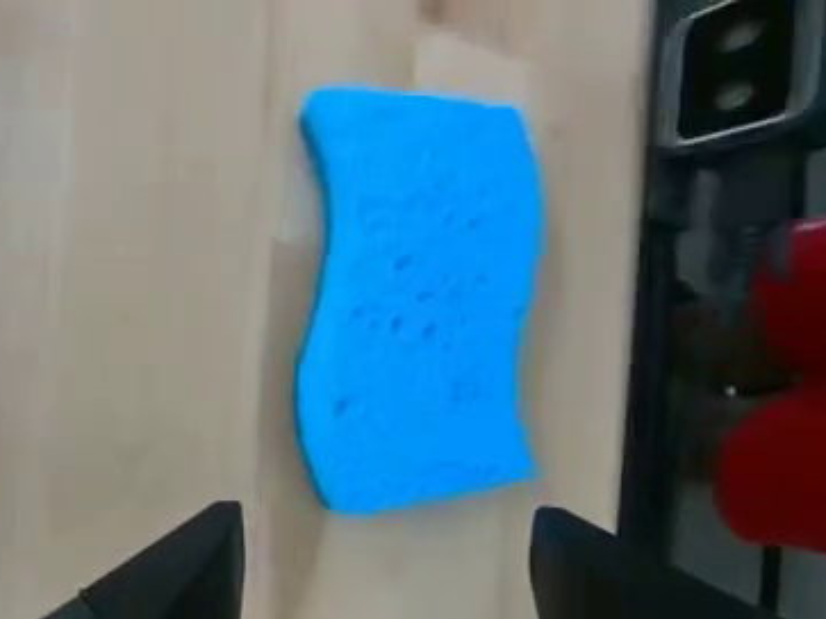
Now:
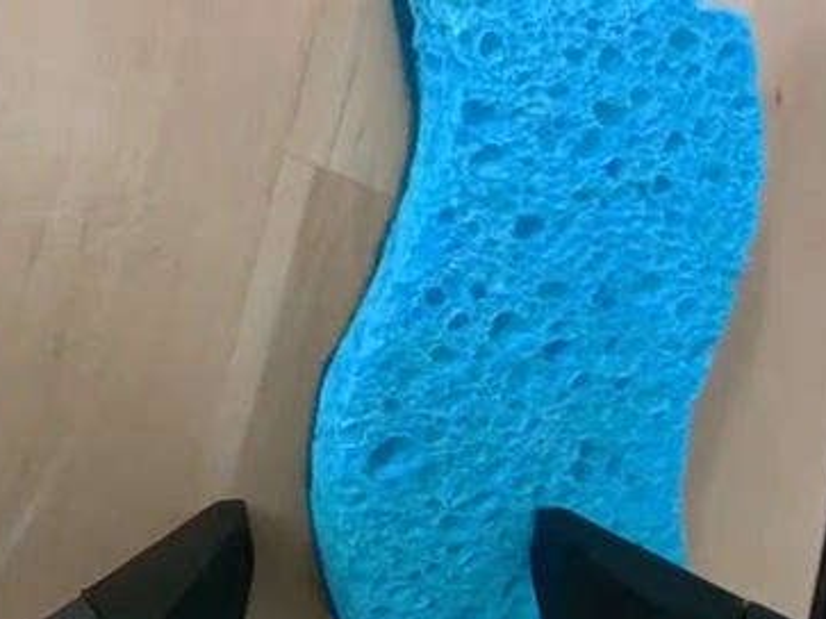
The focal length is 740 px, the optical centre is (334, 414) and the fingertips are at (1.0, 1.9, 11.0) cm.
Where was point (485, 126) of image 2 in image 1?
[372, 207]
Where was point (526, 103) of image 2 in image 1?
[393, 189]
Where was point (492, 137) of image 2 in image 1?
[377, 213]
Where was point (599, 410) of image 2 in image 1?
[462, 361]
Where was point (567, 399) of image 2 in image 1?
[442, 358]
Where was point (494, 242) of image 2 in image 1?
[386, 275]
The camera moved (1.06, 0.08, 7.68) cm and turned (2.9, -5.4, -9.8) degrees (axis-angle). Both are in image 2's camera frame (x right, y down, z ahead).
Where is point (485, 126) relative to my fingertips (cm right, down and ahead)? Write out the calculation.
Match in image 1: (372, 207)
Lens distortion: small
Corrected for the turn = (372, 207) rotated by (-2.9, 5.4, 9.8) degrees = (473, 260)
Shift in y = 260 − 126 = 134 px
Pixels from centre = 260 − 414 = -154 px
Depth = (focal length × move down − pixels from centre × move ahead) / shift = (740 × 0.08 − (-154) × 7.68) / 134 = (59.2 − (-1182.72)) / 134 = 1241.92 / 134 = 9.3 cm
Right of the camera = (x − centre x) × depth / focal length = (485 − 334) × 9.3 / 740 = 1.9 cm
Down from the camera = (y − centre y) × depth / focal length = (126 − 414) × 9.3 / 740 = -3.6 cm
From the fingertips = (right, down, depth) − fingertips = (1.9, -3.6, 9.3) − (1.0, 1.9, 11.0) = (0.9, -5.5, -1.7) cm
Between the fingers? no
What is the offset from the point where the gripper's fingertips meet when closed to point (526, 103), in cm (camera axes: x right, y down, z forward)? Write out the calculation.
Match in image 1: (393, 189)
Lens distortion: small
Corrected for the turn = (393, 189) rotated by (-2.9, 5.4, 9.8) degrees = (497, 245)
Shift in y = 245 − 103 = 142 px
Pixels from centre = 245 − 414 = -169 px
Depth = (focal length × move down − pixels from centre × move ahead) / shift = (740 × 0.08 − (-169) × 7.68) / 142 = (59.2 − (-1297.92)) / 142 = 1357.12 / 142 = 9.6 cm
Right of the camera = (x − centre x) × depth / focal length = (526 − 334) × 9.6 / 740 = 2.5 cm
Down from the camera = (y − centre y) × depth / focal length = (103 − 414) × 9.6 / 740 = -4.0 cm
From the fingertips = (right, down, depth) − fingertips = (2.5, -4.0, 9.6) − (1.0, 1.9, 11.0) = (1.5, -5.9, -1.4) cm
Between the fingers? no
